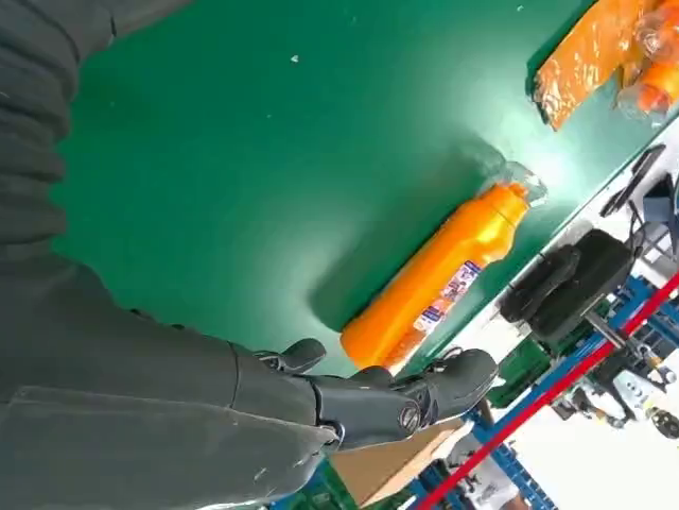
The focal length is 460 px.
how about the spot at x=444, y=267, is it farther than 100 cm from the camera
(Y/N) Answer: N
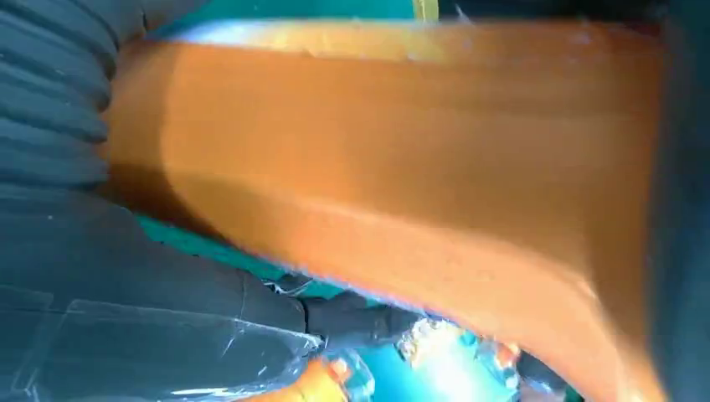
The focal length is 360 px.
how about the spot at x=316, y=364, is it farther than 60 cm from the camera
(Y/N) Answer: N
